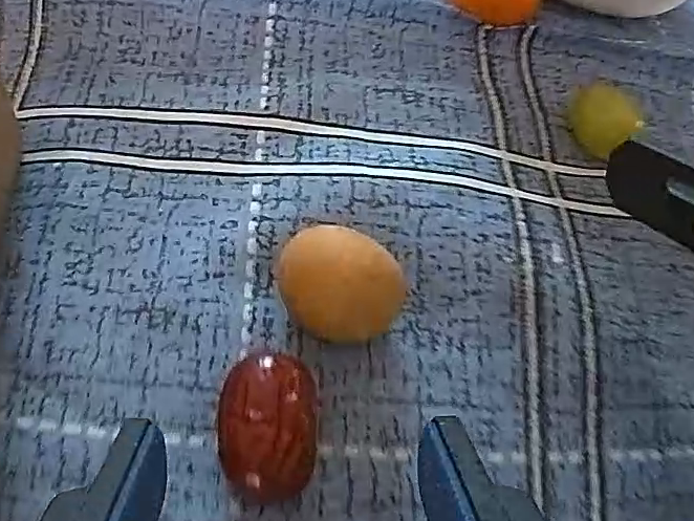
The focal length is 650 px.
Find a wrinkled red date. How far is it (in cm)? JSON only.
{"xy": [266, 404], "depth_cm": 12.4}
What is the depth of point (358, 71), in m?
0.18
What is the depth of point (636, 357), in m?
0.15
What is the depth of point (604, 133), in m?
0.17
